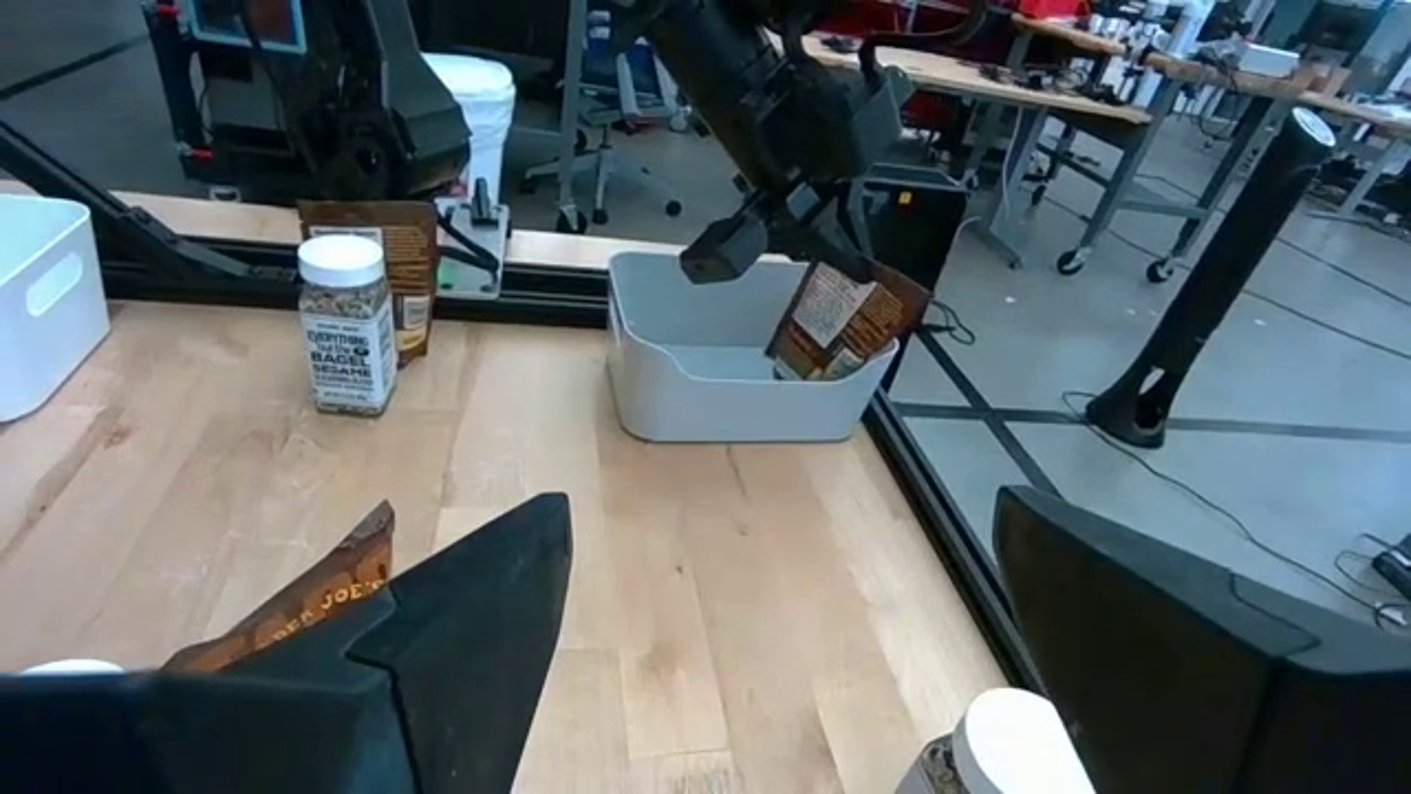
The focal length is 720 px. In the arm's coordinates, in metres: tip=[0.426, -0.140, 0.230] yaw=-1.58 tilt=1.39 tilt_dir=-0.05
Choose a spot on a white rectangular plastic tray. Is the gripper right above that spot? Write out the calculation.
White rectangular plastic tray: at (697, 393)
Going straight down, the gripper lands: below the image
Offset right in the image ≈ 0.010 m
Offset up in the image ≈ 0.317 m
Image right, in the arm's axes = (cos(yaw), sin(yaw)) = (cos(-1.58), sin(-1.58)) = (-0.009, -1.000)
Image up, in the arm's axes = (-sin(yaw), cos(yaw)) = (1.000, -0.009)
Move = offset right · image right + offset up · image up = 0.010 · (-0.009, -1.000) + 0.317 · (1.000, -0.009) = (0.317, -0.013) m
Target = tip + move = (0.426, -0.140) + (0.317, -0.013) = (0.743, -0.153) m
Distance to move = √(0.317² + (-0.013)²) = 0.317 m
Lined up (within 0.02 m)? 0.317 ≥ 0.02, so no
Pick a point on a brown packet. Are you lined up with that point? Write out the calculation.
Brown packet: at (845, 318)
Going straight down, the gripper lands: below the image
Offset right in the image ≈ 0.109 m
Offset up in the image ≈ 0.382 m
Image right, in the arm's axes = (cos(yaw), sin(yaw)) = (cos(-1.58), sin(-1.58)) = (-0.009, -1.000)
Image up, in the arm's axes = (-sin(yaw), cos(yaw)) = (1.000, -0.009)
Move = offset right · image right + offset up · image up = 0.109 · (-0.009, -1.000) + 0.382 · (1.000, -0.009) = (0.381, -0.112) m
Target = tip + move = (0.426, -0.140) + (0.381, -0.112) = (0.807, -0.252) m
Distance to move = √(0.381² + (-0.112)²) = 0.397 m
Lined up (within 0.02 m)? 0.397 ≥ 0.02, so no
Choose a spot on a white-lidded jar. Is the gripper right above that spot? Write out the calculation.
White-lidded jar: at (345, 298)
Going straight down, the gripper lands: below the image
Offset right in the image ≈ -0.202 m
Offset up in the image ≈ 0.295 m
Image right, in the arm's axes = (cos(yaw), sin(yaw)) = (cos(-1.58), sin(-1.58)) = (-0.009, -1.000)
Image up, in the arm's axes = (-sin(yaw), cos(yaw)) = (1.000, -0.009)
Move = offset right · image right + offset up · image up = -0.202 · (-0.009, -1.000) + 0.295 · (1.000, -0.009) = (0.297, 0.199) m
Target = tip + move = (0.426, -0.140) + (0.297, 0.199) = (0.723, 0.059) m
Distance to move = √(0.297² + 0.199²) = 0.358 m
Lined up (within 0.02 m)? 0.358 ≥ 0.02, so no
